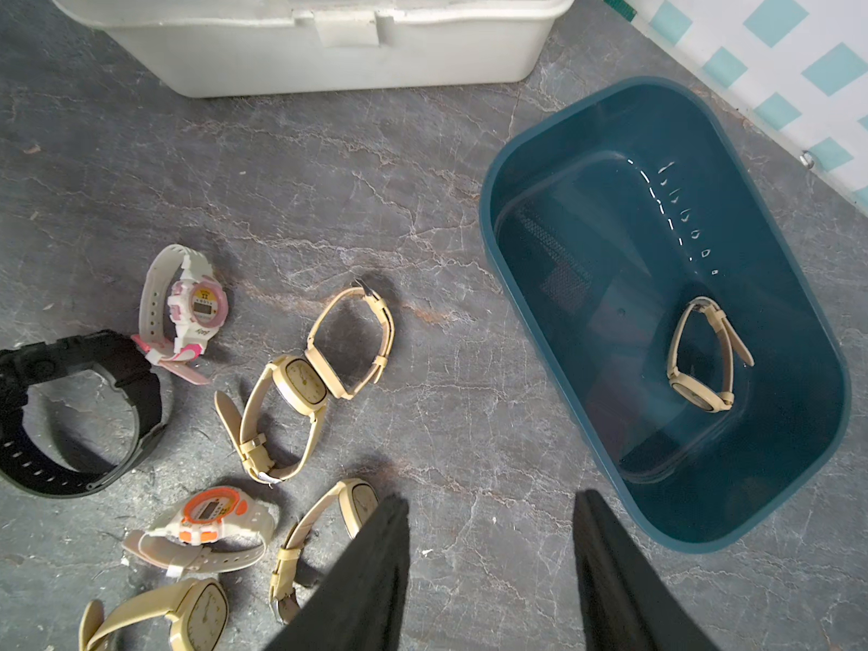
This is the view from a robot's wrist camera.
(1) Gripper-to-storage box at pixel x=216, y=48 alignment offset, please.
Solution: left: 6.0 inches, then up: 4.8 inches
(2) From the fingertips, how would one move along the gripper's axes to arrive at the beige watch at pixel x=190, y=602?
Solution: left: 6.3 inches, then down: 5.0 inches, then forward: 1.8 inches
(3) How far does the hand need to go straight ahead to be even with the black watch at pixel x=103, y=351?
Solution: 4.2 inches
(4) Sideways distance, fingertips to the black watch at pixel x=103, y=351?
Solution: left: 8.4 inches
(5) Tell me the along-axis distance from the gripper's tips to the storage box at pixel x=216, y=48.
Solution: 6.9 inches
